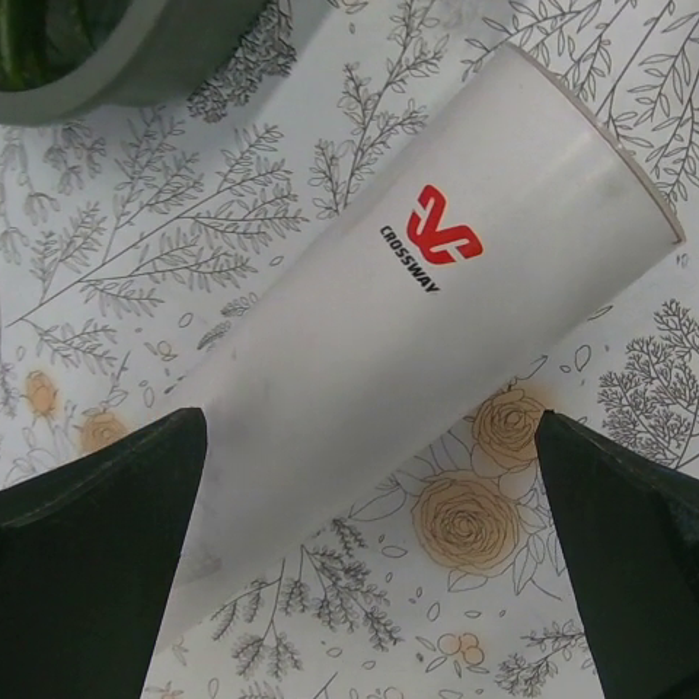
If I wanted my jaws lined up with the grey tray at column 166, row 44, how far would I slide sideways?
Left: 0.056 metres
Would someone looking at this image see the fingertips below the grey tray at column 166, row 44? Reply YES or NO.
YES
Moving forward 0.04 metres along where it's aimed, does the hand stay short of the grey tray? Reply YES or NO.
YES
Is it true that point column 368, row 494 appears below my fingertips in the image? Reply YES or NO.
YES
